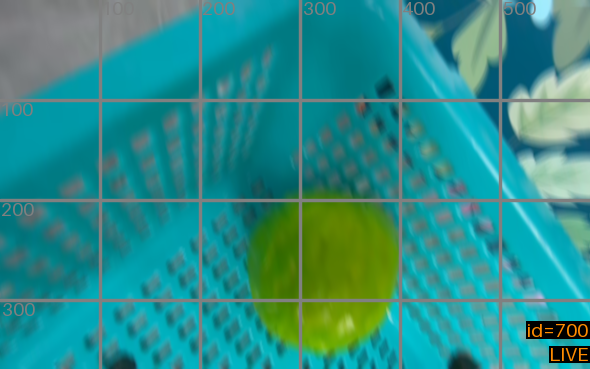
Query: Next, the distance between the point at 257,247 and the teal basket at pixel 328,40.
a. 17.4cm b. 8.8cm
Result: b. 8.8cm
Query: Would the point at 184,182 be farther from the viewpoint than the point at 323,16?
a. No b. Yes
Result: b. Yes
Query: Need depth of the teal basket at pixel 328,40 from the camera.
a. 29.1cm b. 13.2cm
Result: b. 13.2cm
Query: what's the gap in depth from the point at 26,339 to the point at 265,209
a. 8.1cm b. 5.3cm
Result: b. 5.3cm
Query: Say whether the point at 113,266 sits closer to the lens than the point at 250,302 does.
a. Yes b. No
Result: a. Yes
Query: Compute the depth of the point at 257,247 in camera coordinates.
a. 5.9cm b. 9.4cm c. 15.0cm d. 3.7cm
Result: c. 15.0cm
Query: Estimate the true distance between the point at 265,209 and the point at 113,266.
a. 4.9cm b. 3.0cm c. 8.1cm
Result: c. 8.1cm
